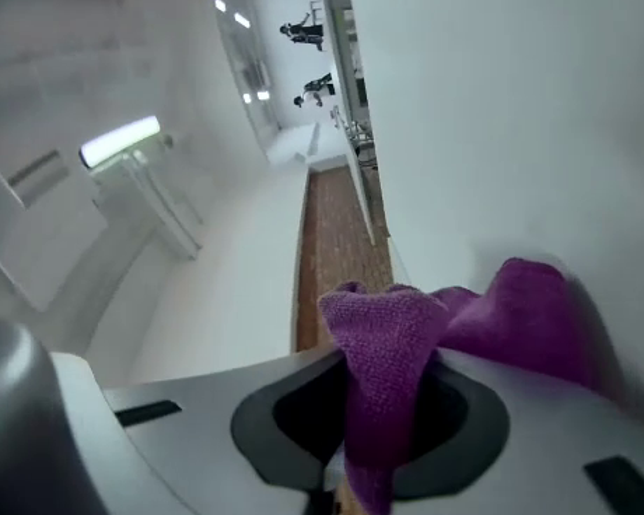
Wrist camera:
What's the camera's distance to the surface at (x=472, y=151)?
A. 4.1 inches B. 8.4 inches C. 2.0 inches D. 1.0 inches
A
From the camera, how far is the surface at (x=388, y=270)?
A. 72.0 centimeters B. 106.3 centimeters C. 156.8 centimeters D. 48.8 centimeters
C
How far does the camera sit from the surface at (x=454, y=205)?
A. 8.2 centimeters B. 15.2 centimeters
B
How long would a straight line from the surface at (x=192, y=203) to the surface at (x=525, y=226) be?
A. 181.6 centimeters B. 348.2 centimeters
B
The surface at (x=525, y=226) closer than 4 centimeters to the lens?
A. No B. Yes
A
